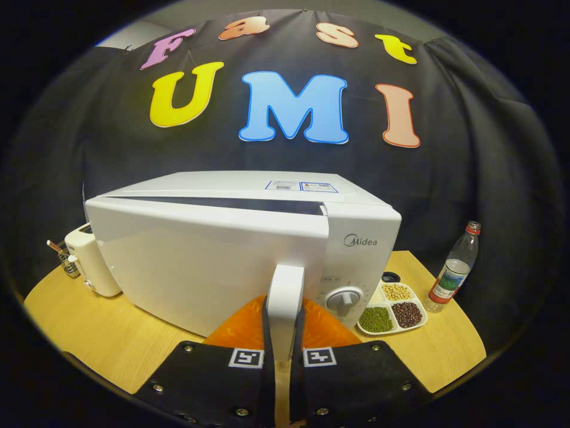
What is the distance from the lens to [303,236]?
0.129m

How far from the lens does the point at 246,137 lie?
22.28 inches

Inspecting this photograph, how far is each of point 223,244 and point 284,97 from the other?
593mm

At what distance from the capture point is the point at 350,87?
0.497m

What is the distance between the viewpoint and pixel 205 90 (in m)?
0.505

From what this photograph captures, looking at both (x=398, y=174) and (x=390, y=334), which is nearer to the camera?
(x=390, y=334)

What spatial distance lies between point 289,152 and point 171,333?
1.989 ft

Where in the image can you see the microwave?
[230, 249]

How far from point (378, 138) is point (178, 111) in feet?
2.293

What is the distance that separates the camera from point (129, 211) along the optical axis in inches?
6.07

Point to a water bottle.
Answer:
[456,267]

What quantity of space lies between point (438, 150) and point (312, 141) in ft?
1.605

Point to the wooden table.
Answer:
(93,333)

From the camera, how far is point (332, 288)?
174 millimetres

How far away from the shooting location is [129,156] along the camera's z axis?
1.815ft

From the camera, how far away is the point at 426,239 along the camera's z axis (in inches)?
23.52

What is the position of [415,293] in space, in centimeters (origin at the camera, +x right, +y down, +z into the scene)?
(28.5, 19.3, 31.9)

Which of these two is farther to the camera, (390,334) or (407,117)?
(407,117)

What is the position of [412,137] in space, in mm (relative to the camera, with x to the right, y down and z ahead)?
(452, -317, 533)

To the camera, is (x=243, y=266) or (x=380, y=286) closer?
(x=243, y=266)
